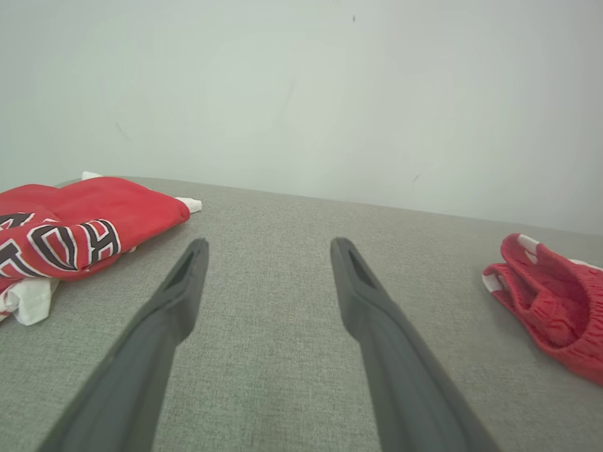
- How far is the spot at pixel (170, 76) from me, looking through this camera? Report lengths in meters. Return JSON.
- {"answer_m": 0.489}
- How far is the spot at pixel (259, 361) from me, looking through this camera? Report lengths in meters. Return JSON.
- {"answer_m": 0.193}
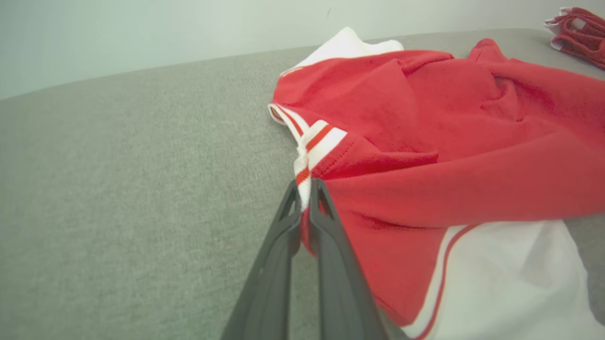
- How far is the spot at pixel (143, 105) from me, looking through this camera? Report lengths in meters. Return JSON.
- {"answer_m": 0.211}
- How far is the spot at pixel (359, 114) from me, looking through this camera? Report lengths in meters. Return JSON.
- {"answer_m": 0.170}
